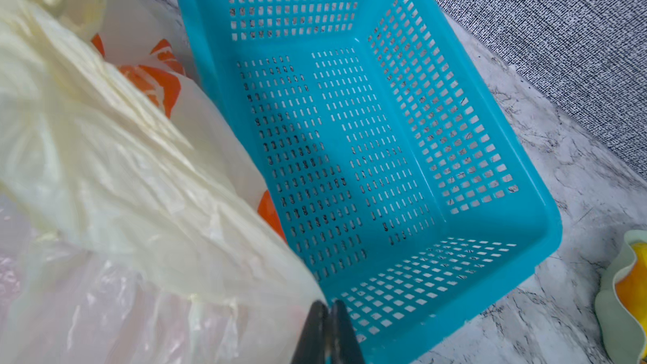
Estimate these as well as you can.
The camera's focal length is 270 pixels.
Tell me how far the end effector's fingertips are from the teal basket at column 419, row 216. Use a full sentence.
The straight-line distance between the gripper tips and the teal basket is 25.3 cm.
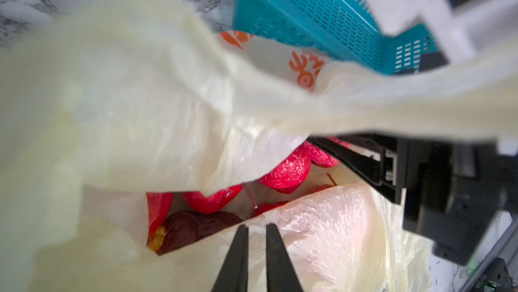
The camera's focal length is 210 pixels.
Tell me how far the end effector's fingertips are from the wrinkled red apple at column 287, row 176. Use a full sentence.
The straight-line distance between the gripper tips and the wrinkled red apple at column 287, row 176 is 9.8 cm.
